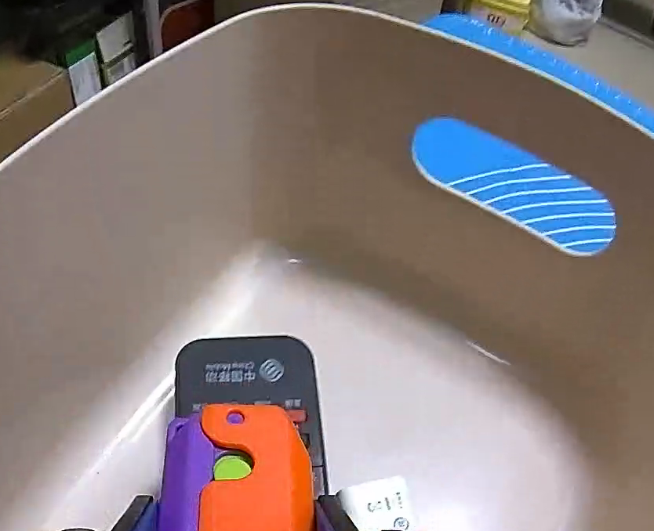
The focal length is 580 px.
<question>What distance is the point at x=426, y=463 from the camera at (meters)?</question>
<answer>0.216 m</answer>
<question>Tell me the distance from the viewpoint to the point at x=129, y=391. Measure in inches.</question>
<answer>8.3 in</answer>
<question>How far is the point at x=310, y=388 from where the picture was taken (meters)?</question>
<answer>0.200 m</answer>
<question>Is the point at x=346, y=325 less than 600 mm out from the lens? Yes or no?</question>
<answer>Yes</answer>
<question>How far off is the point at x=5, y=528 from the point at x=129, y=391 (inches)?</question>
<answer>2.8 in</answer>
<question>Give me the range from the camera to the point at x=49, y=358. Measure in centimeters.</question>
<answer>16.7 cm</answer>
